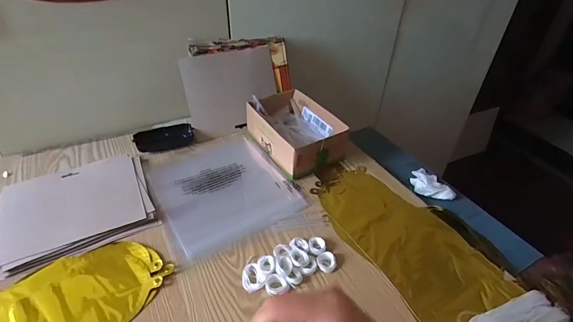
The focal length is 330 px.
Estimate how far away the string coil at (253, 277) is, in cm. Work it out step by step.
Opposite edges: (253, 262), (253, 292)
Real span: about 3.8 cm
Span in pixels = 292 - 262 = 30 px
Depth = focal length * real span / span in pixels = 330 * 3.8 / 30 = 41.8 cm
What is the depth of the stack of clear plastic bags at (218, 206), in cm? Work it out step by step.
Opposite edges: (174, 240), (294, 184)
Real span: about 22.9 cm
Span in pixels = sqrt((294 - 174)^2 + (240 - 184)^2) = 132 px
Depth = focal length * real span / span in pixels = 330 * 22.9 / 132 = 57.2 cm
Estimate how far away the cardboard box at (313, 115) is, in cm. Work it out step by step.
Opposite edges: (264, 97), (330, 163)
Real span: about 18.2 cm
Span in pixels = sqrt((330 - 264)^2 + (163 - 97)^2) = 93 px
Depth = focal length * real span / span in pixels = 330 * 18.2 / 93 = 64.6 cm
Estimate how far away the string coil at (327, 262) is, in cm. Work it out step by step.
Opposite edges: (327, 251), (327, 273)
Real span: about 3.0 cm
Span in pixels = 273 - 251 = 22 px
Depth = focal length * real span / span in pixels = 330 * 3.0 / 22 = 45.0 cm
